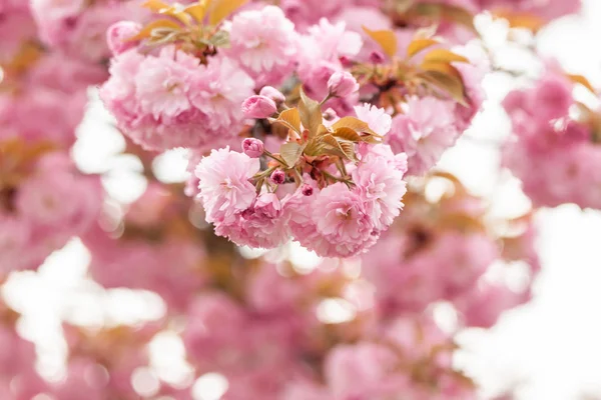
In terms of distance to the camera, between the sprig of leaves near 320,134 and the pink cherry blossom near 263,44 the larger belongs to the pink cherry blossom.
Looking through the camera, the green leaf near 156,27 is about 30 in away.
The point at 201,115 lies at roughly 29 in from the camera.
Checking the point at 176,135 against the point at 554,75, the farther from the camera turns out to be the point at 554,75.
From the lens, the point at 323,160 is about 26 in away.
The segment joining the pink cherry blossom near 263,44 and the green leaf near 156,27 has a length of 3 in.
